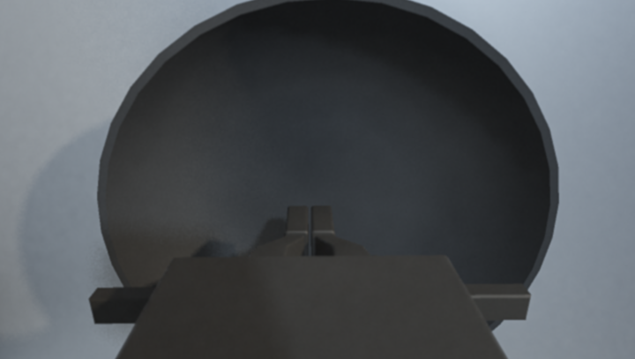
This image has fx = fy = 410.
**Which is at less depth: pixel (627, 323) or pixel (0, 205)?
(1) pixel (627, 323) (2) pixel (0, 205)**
2

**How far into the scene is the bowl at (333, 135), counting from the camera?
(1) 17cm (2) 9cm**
1

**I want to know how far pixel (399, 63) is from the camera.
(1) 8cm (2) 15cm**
2

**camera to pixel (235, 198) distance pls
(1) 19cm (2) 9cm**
1

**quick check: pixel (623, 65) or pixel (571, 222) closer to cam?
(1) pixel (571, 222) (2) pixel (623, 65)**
2

